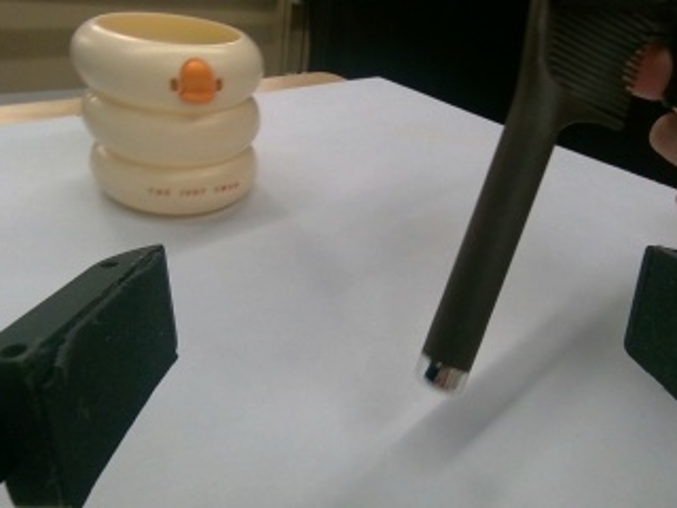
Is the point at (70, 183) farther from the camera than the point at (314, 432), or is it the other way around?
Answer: The point at (70, 183)
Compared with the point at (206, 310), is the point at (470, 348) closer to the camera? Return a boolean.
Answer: True
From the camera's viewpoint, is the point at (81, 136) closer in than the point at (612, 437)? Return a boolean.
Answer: False
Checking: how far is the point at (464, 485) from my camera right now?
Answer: 16.9 centimetres
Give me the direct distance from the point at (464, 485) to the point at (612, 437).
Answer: 7.7 centimetres
